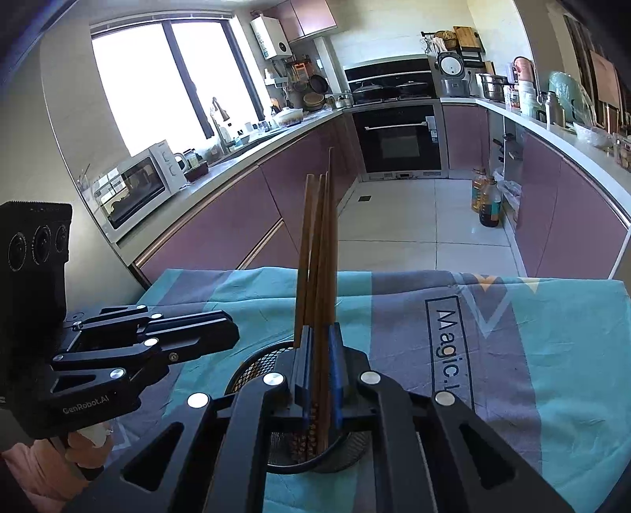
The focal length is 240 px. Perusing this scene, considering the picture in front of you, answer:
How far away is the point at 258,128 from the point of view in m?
1.774

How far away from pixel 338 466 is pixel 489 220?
1716 millimetres

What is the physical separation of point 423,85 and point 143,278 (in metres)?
2.451

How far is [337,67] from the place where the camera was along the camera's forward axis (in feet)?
6.285

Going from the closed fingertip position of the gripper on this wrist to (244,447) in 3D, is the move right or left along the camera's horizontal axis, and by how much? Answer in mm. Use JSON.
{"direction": "left", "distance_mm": 19}

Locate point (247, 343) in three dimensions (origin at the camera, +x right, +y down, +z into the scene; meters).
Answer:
(-0.088, 0.089, 0.288)

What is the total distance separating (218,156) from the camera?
4.362ft

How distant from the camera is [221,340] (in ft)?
0.372

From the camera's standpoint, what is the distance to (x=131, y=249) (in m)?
0.565

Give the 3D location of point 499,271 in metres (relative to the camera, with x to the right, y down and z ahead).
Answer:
(1.003, -0.010, 1.064)

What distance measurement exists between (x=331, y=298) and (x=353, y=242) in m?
1.539

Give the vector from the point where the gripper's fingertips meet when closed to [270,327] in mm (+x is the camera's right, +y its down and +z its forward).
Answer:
(-60, 32, 166)

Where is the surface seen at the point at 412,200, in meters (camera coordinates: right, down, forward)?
(0.783, -0.601, 1.830)

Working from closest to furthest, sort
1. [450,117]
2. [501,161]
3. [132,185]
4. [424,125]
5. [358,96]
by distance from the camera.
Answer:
[132,185], [501,161], [450,117], [424,125], [358,96]

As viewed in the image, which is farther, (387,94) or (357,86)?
(357,86)

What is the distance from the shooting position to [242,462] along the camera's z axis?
0.042 meters

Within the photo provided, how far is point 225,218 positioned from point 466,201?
174.6cm

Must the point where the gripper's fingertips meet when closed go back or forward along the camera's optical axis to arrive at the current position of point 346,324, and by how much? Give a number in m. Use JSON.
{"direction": "forward", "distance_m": 0.138}

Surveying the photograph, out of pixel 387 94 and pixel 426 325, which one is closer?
pixel 426 325

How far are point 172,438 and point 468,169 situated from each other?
246.9 centimetres

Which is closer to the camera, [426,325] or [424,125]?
[426,325]

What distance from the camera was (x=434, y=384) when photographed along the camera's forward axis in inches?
7.36

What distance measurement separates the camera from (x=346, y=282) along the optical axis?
1.007 feet

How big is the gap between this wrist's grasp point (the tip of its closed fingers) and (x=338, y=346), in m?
0.033

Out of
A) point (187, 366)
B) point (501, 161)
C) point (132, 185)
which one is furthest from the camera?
point (501, 161)

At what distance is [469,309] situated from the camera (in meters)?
0.225

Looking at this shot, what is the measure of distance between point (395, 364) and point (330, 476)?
124 millimetres
